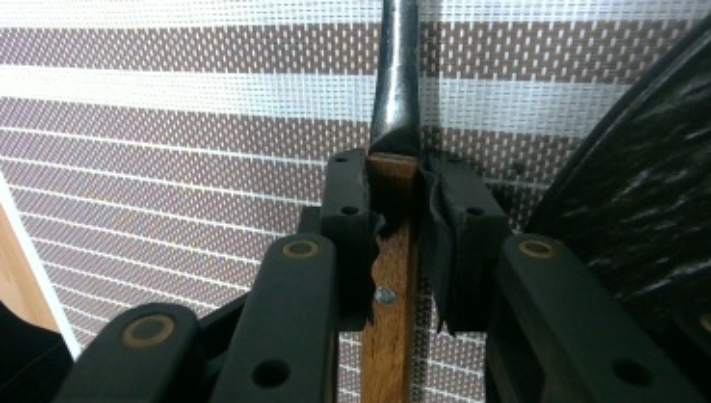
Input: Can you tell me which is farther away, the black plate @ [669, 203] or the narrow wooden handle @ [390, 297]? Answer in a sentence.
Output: Between the narrow wooden handle @ [390, 297] and the black plate @ [669, 203], the one that lies farther from the camera is the narrow wooden handle.
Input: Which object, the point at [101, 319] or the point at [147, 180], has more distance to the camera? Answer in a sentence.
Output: Measured from the camera, the farther of the point at [101, 319] and the point at [147, 180] is the point at [101, 319].
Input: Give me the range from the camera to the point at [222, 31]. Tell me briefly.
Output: Measured from the camera, the point at [222, 31] is 0.109m away.
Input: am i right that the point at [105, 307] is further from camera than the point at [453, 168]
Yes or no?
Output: yes
